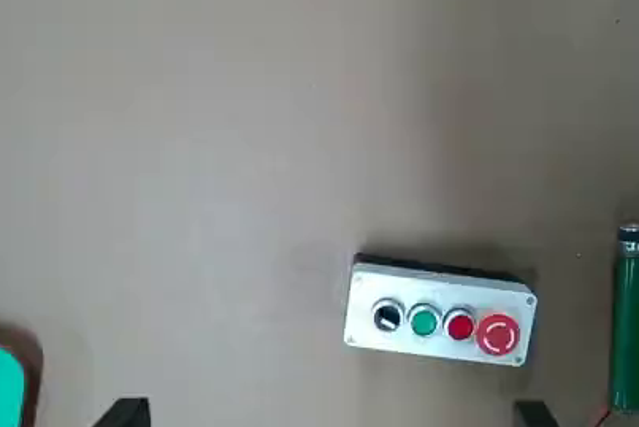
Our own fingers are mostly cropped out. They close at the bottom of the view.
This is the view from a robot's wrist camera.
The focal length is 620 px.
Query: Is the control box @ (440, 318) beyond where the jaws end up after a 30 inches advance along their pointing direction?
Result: No
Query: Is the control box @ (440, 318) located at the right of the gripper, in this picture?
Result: Yes
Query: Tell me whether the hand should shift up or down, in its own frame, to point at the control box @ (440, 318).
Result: Down
